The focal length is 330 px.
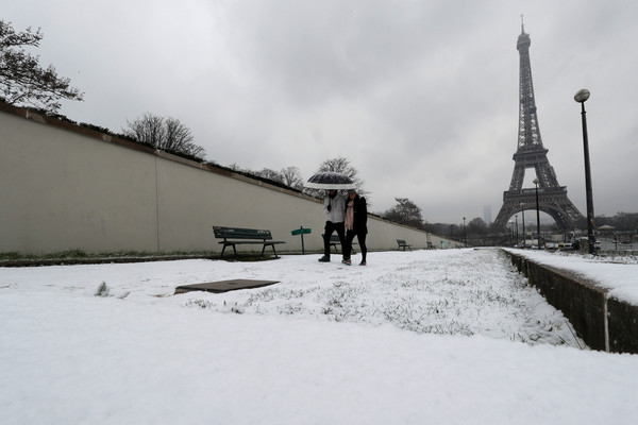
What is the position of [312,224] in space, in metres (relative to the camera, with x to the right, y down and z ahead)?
(-0.34, 0.60, 16.14)

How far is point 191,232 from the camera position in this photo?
973 cm

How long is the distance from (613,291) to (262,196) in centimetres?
1184

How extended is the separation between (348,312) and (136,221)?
25.2 feet

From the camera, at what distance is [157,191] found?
8.94 m

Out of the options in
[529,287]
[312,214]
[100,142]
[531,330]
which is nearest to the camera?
[531,330]

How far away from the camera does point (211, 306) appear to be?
2.63 metres

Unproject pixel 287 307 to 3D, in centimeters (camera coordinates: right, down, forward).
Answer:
(-24, 73, 254)

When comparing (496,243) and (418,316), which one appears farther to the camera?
(496,243)

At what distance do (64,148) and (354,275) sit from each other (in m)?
6.83

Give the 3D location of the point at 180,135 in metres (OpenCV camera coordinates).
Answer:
(-11.33, -6.29, 26.89)

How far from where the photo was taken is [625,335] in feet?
4.69

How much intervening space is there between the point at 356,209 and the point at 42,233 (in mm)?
6488

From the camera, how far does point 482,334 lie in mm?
1933

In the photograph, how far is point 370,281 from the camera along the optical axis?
14.1 ft

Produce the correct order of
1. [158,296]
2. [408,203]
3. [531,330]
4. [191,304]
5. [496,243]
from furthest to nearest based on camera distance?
1. [496,243]
2. [408,203]
3. [158,296]
4. [191,304]
5. [531,330]

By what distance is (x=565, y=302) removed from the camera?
7.59ft

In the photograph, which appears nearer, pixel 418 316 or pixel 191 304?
pixel 418 316

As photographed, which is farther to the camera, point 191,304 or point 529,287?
point 529,287

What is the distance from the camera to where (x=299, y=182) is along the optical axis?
4019cm

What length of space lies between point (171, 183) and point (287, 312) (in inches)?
321

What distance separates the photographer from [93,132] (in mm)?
7605

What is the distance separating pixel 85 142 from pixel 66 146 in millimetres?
413
